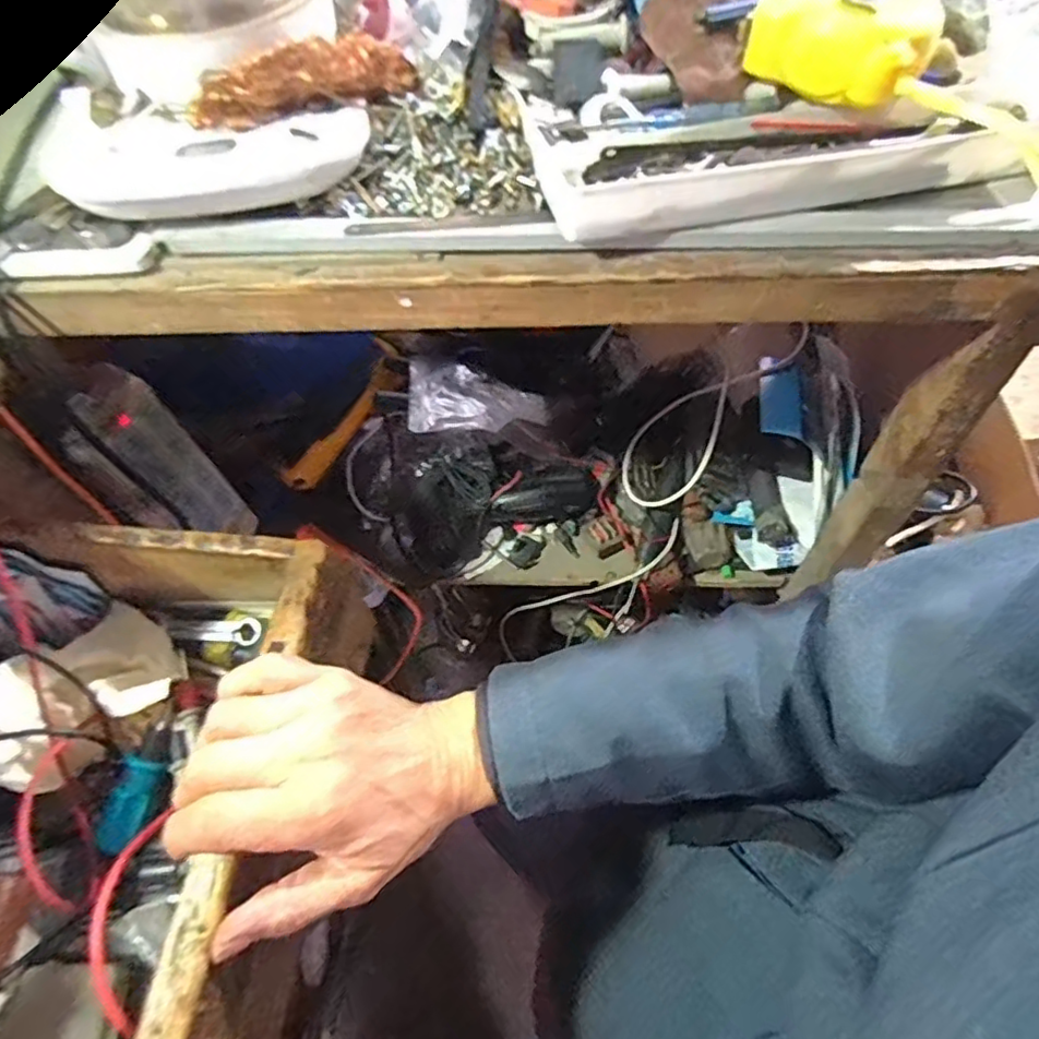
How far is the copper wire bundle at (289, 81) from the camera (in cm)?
36.1
